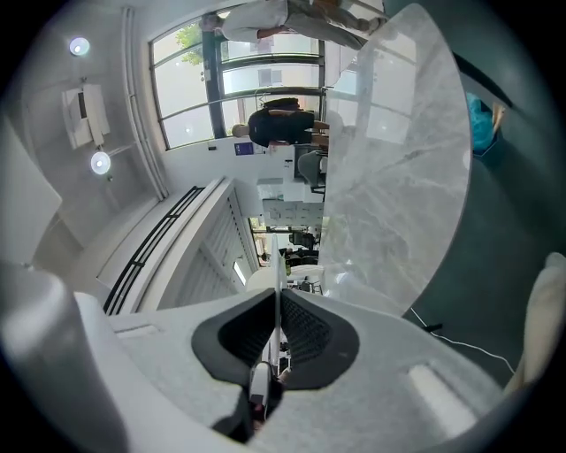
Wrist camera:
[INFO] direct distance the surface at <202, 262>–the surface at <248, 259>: 3.26 m
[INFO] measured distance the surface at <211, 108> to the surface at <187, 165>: 1.65 m
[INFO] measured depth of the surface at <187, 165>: 3.09 m
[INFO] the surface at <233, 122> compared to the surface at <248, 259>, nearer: the surface at <233, 122>
